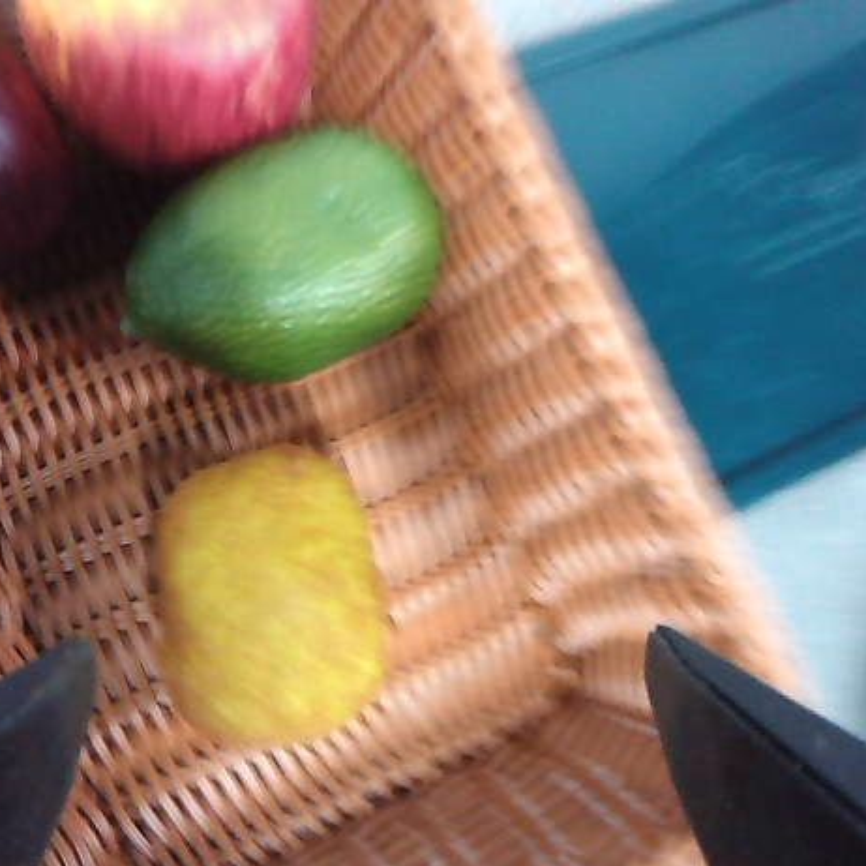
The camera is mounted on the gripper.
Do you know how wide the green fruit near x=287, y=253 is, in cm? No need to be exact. About 5 cm, judging by the image.
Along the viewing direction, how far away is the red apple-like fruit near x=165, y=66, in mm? Roughly 189 mm from the viewpoint.
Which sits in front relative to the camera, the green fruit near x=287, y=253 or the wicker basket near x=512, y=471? It's the green fruit.
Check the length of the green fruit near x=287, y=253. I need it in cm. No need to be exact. around 8 cm
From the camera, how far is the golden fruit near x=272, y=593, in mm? Estimated at 188 mm.
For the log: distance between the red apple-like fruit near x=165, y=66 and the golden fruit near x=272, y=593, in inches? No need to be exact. About 5 in, straight-line.
